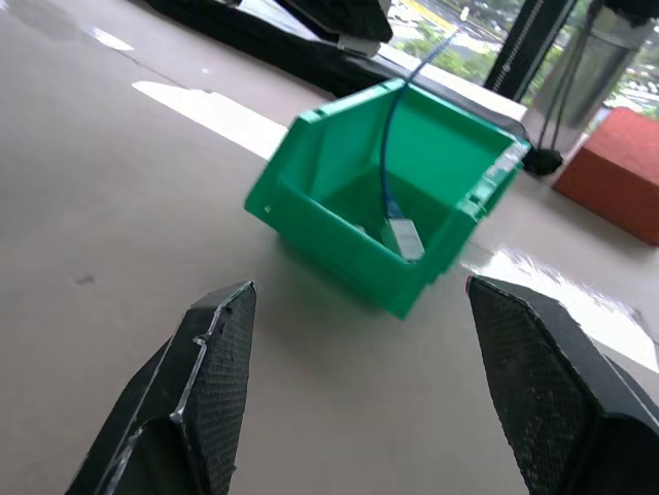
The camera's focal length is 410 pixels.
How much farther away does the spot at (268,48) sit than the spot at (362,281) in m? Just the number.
0.264

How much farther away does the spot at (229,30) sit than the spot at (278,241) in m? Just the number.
0.237

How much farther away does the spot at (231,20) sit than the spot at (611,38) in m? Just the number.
0.099

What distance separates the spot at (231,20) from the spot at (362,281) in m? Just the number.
0.438

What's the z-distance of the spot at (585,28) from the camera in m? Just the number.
0.425

